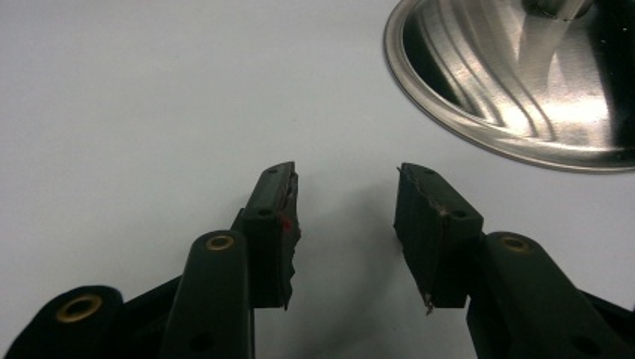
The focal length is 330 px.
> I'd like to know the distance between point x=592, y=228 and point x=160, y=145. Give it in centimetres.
Roughly 16.6 centimetres.
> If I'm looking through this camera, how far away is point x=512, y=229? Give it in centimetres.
Roughly 11.0 centimetres.
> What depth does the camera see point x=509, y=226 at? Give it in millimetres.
Roughly 110 millimetres.
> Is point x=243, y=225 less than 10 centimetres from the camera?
Yep.
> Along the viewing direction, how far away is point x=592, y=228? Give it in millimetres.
Roughly 108 millimetres.
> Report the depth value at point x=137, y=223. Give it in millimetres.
Roughly 120 millimetres.
